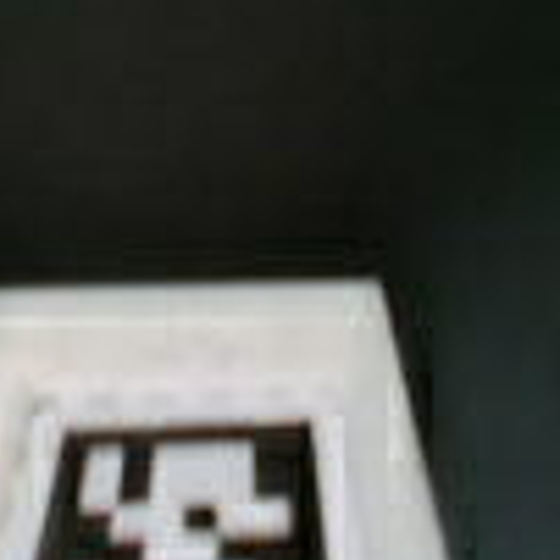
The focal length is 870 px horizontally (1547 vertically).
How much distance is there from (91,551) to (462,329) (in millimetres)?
51

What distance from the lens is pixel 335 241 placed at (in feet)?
0.319

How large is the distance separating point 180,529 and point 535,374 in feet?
0.170

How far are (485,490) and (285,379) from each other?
0.036 meters

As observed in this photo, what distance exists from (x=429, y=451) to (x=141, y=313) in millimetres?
37

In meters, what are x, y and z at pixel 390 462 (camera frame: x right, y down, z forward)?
(0.009, 0.008, 0.070)

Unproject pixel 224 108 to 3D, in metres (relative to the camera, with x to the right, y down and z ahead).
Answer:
(-0.006, -0.010, 0.094)

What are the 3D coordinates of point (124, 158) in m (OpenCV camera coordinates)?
(-0.017, -0.007, 0.094)

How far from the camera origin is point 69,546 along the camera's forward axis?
64 millimetres

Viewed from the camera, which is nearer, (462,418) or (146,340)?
(146,340)

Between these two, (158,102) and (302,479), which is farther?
(158,102)

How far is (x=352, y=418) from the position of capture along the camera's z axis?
0.074 m

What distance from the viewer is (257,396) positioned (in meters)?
0.075

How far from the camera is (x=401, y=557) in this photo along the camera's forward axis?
64 mm

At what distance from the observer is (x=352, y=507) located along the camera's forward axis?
0.218 ft

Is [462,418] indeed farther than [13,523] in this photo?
Yes

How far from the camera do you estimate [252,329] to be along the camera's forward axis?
82 mm

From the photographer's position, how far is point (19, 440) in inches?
2.80

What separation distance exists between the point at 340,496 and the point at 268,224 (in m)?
0.032

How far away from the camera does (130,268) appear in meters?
0.097
